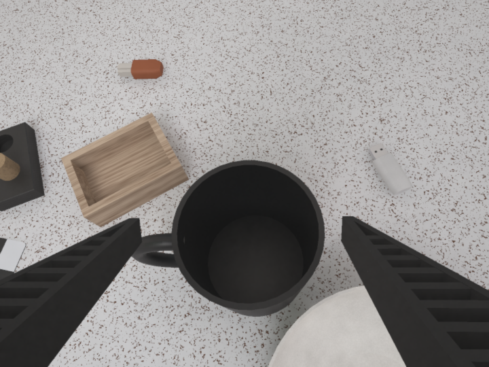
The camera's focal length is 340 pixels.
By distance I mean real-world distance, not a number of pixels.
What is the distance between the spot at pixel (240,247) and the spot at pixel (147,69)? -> 19.9 centimetres
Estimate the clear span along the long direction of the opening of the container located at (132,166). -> 7.2 centimetres
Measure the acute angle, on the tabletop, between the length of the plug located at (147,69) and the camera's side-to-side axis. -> 1 deg
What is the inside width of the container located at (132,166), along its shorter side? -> 4.8 centimetres
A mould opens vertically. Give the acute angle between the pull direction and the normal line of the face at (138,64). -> 0 deg
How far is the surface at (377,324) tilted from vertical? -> 53 deg
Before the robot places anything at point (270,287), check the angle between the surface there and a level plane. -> 0 deg
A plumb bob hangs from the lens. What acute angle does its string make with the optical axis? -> 24 deg
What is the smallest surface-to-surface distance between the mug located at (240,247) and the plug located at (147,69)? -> 16.9 centimetres
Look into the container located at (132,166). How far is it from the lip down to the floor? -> 2.2 centimetres
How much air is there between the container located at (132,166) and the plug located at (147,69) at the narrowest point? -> 6.1 centimetres
